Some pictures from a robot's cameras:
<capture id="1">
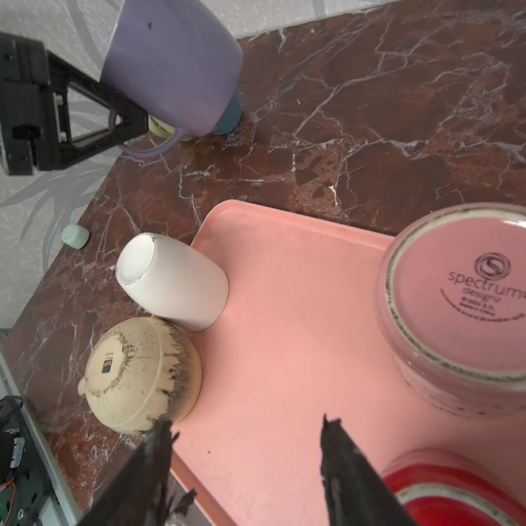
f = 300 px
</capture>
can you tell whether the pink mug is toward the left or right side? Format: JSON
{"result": "right"}
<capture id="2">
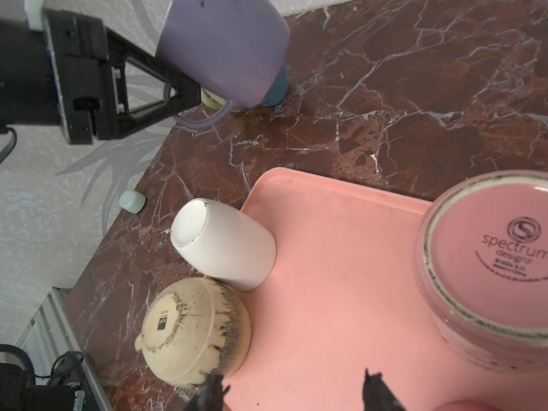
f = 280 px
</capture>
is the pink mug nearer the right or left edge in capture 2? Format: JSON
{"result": "right"}
